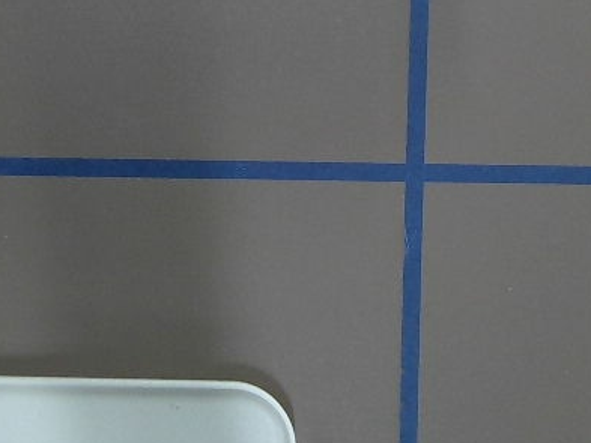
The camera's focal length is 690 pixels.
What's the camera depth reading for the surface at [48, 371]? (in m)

0.381 m.

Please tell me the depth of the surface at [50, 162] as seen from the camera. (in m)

0.373 m.

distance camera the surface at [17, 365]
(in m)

0.381 m.

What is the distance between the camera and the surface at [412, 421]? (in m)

0.385 m.

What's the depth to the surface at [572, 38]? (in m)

0.371 m.

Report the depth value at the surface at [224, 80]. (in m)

0.371 m.

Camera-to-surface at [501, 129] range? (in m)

0.374 m.

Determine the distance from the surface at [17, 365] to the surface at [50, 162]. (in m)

0.112 m.

